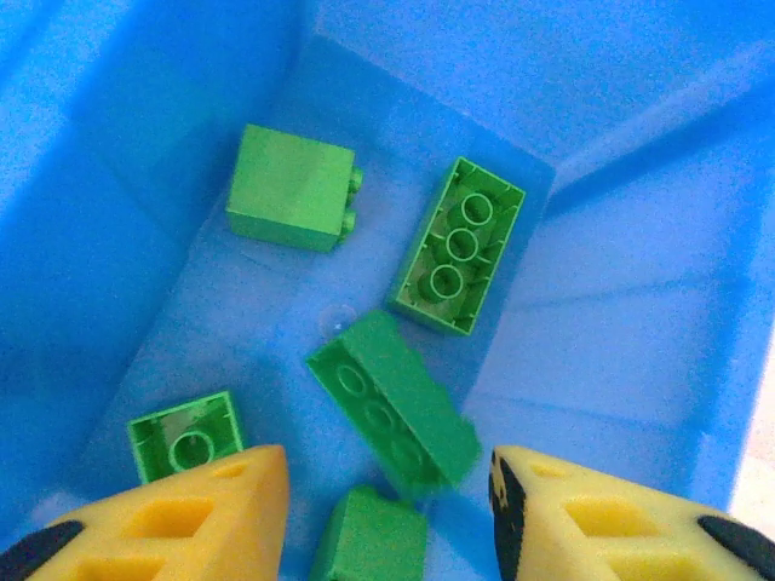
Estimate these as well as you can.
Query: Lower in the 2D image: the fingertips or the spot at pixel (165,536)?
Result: In the 2D image, the spot at pixel (165,536) appears lower than the fingertips.
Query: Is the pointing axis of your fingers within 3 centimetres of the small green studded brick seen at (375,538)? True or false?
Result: false
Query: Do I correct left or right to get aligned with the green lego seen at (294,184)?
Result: My answer: left.
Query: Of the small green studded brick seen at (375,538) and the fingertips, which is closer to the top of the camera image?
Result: The fingertips are closer to the top edge than the small green studded brick seen at (375,538).
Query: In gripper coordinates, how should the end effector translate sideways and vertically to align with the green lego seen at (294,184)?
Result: Go 3.2 centimetres left and 3.4 centimetres up.
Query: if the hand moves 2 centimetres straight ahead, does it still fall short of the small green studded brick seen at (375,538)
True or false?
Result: true
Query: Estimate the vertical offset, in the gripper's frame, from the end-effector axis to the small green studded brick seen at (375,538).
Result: You'd move 7.1 centimetres down.
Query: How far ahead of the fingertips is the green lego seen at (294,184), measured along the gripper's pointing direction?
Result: 9.3 centimetres.
